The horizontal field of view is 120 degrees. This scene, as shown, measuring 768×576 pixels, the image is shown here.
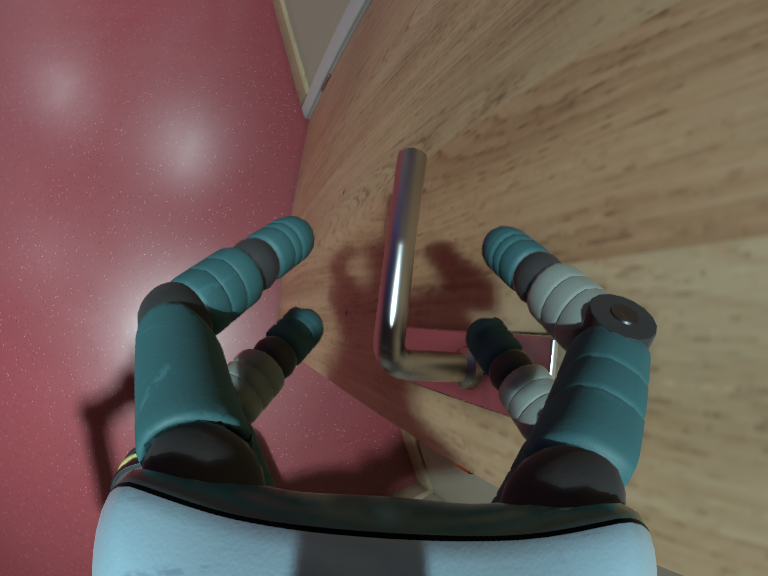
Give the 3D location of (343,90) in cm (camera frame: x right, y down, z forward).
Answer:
(-8.8, -42.7, 71.3)

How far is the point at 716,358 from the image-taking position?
0.082 meters

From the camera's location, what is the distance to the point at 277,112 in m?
1.172

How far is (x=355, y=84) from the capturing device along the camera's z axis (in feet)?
2.013

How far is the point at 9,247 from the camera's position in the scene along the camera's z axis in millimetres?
767

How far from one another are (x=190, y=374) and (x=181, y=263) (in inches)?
45.31

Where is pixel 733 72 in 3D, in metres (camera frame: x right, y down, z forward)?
(0.127, -0.078, 0.072)

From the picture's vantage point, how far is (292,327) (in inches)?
4.93

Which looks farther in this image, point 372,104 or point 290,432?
point 290,432

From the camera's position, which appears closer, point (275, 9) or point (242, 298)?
point (242, 298)

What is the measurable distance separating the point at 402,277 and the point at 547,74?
143 millimetres

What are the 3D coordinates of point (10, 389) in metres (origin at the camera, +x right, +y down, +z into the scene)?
(-1.255, 0.341, 0.738)

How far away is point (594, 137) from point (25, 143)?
5.185ft

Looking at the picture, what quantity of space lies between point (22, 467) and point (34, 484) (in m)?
0.073

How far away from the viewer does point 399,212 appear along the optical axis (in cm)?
18.1

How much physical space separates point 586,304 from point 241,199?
119.4 centimetres

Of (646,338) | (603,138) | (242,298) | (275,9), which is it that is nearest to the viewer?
(646,338)

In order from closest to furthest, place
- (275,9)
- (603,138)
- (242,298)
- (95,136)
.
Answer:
(242,298), (603,138), (95,136), (275,9)

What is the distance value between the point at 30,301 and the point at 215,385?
1351 mm

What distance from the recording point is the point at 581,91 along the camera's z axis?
14.7 centimetres

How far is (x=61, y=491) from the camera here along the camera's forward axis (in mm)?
775

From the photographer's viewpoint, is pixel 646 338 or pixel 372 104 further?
pixel 372 104

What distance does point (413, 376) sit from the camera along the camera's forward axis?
7.10 inches
